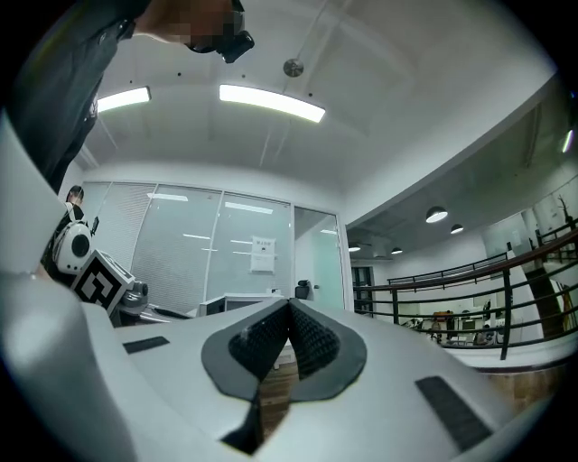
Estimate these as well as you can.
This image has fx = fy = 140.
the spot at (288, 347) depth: 0.6 meters
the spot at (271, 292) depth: 1.5 meters
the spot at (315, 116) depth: 1.3 meters
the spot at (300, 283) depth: 3.3 meters
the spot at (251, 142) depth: 2.3 meters
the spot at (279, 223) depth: 2.1 meters
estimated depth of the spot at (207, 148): 2.1 meters
